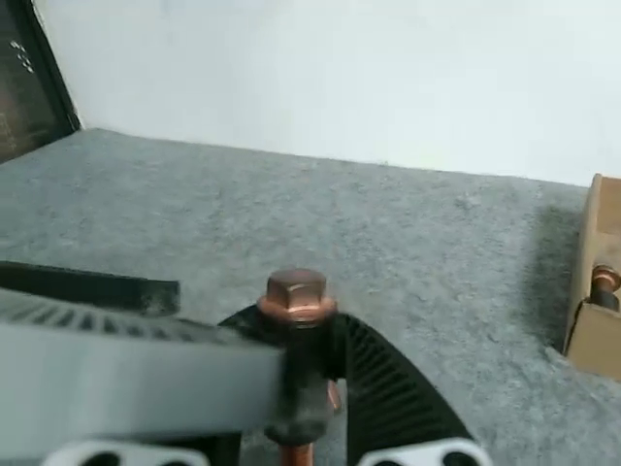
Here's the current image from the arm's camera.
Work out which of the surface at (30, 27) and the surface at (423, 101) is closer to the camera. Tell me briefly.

The surface at (423, 101) sits closer.

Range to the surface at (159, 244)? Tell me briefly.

Maybe 43.6 centimeters.

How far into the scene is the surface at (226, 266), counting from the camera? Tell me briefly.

That's 38.9 centimeters.

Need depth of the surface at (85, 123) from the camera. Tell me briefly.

About 77.2 centimeters from the camera.

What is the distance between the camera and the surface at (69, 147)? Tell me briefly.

Approximately 76.5 centimeters.

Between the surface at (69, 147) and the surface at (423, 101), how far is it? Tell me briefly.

The distance is about 61.6 centimeters.

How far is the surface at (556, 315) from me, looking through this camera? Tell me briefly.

The camera is 30.8 centimeters from the surface at (556, 315).

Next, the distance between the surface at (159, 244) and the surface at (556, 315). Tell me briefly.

That's roughly 35.4 centimeters.

